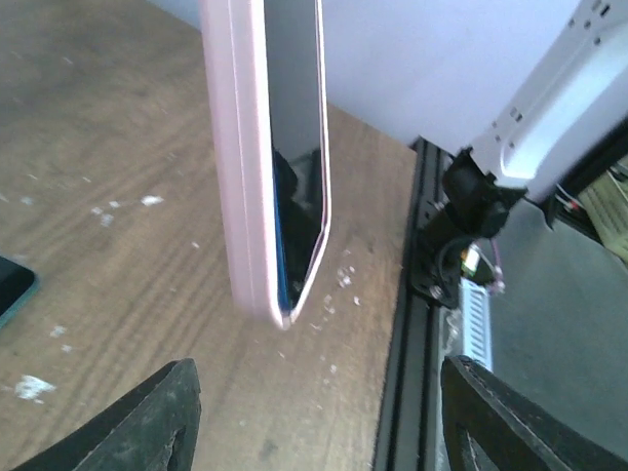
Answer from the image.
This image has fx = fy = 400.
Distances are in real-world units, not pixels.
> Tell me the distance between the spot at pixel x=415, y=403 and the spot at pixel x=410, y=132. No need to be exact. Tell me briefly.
Looks like 0.55 meters.
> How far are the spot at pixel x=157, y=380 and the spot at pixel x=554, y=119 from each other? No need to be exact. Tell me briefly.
approx 0.42 meters
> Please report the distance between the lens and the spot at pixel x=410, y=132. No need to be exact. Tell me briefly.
Roughly 0.79 meters.
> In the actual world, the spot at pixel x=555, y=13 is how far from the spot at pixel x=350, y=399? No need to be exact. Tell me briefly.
roughly 0.65 meters
